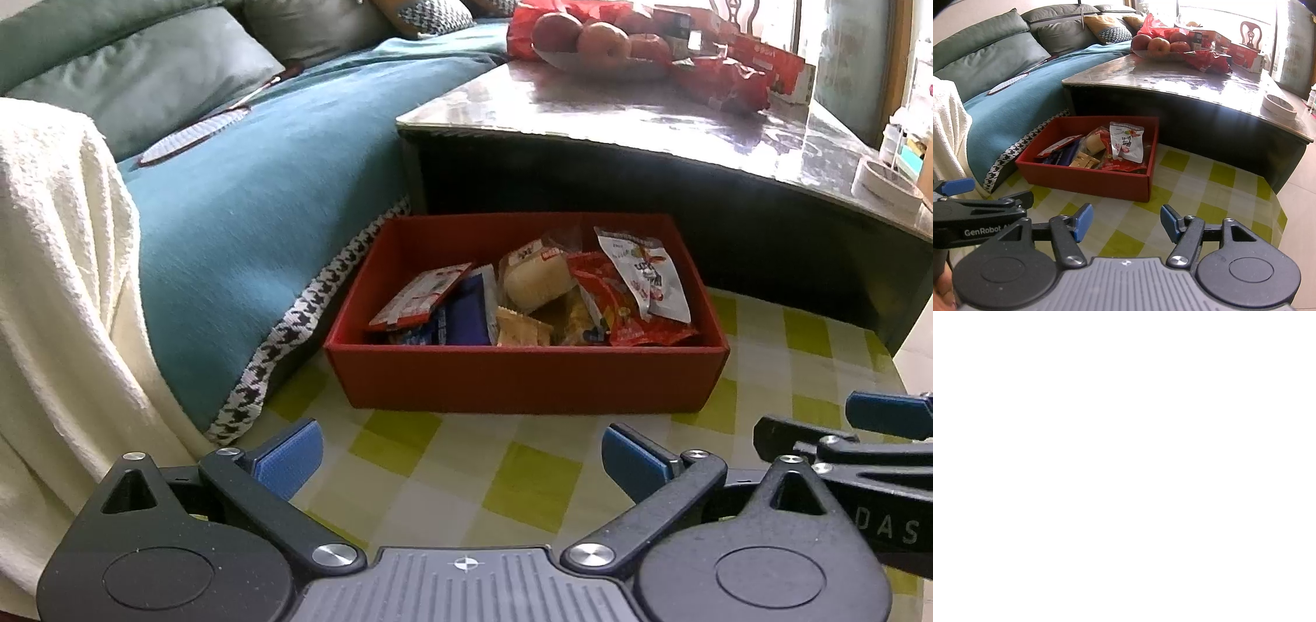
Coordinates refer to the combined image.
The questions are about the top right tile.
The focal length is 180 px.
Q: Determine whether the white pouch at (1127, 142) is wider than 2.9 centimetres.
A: yes
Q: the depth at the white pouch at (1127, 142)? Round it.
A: 32 centimetres
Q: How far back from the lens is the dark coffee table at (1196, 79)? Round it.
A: 38 centimetres
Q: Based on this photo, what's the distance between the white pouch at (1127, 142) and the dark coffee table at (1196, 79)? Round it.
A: 25 centimetres
